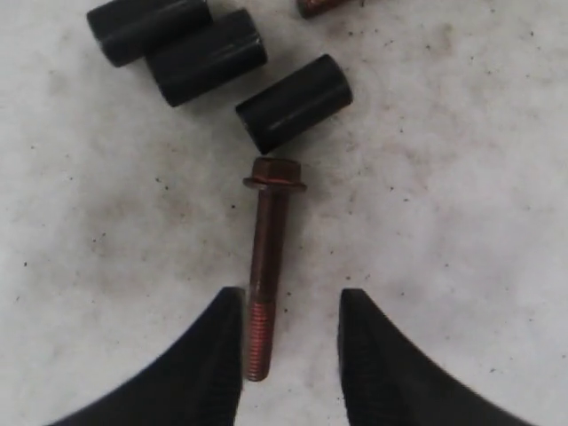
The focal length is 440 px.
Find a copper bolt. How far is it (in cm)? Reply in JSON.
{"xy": [267, 276], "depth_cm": 13.9}
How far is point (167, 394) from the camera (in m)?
0.07
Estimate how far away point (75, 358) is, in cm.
14.7
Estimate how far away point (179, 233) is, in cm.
14.6
